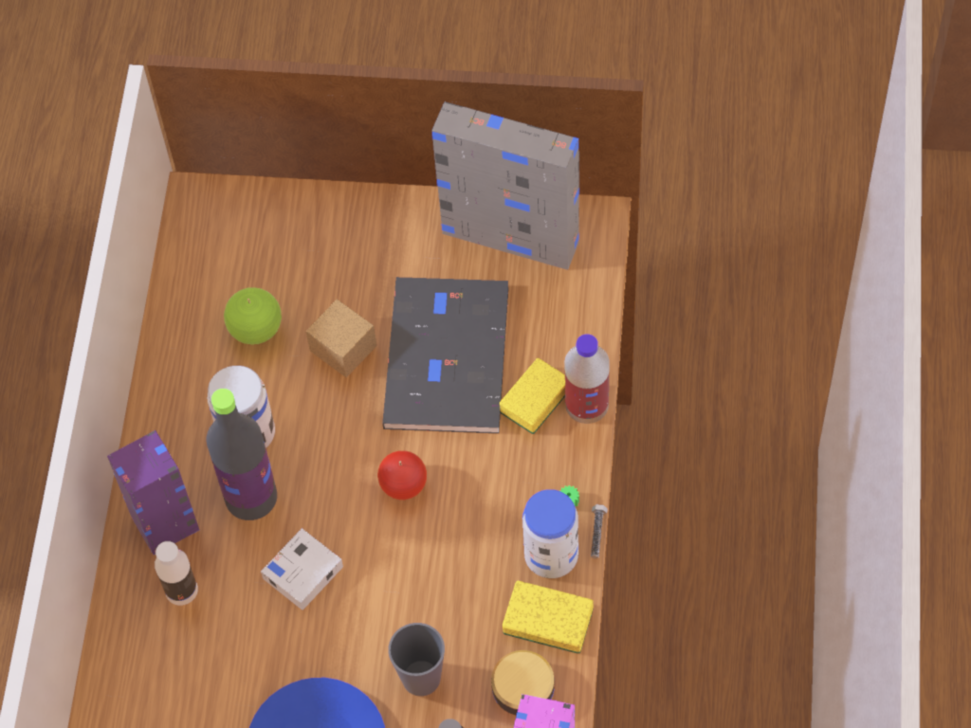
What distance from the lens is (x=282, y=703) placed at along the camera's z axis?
10.543ft

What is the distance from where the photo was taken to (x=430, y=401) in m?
3.421

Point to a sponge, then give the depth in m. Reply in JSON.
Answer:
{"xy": [548, 617], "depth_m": 3.242}

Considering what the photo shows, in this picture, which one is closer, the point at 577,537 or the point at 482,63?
the point at 577,537

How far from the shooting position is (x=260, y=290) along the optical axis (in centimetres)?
346.4

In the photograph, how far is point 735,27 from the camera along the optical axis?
4.762 m

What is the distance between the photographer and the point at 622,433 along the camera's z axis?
170.56 inches

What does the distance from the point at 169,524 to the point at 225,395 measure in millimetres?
272

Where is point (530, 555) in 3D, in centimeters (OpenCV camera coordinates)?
(6.2, 26.3, 325.7)

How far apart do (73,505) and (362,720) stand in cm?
48.7

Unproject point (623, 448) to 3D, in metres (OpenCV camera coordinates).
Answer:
(0.252, 0.155, 4.317)

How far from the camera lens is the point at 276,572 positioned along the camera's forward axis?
129.58 inches

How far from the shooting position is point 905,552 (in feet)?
8.998

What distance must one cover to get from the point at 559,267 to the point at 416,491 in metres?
0.438

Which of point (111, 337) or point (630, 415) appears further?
point (630, 415)

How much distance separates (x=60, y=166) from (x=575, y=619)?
1.870 m

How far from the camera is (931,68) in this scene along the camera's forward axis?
4506 mm

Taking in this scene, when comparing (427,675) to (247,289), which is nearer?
(427,675)
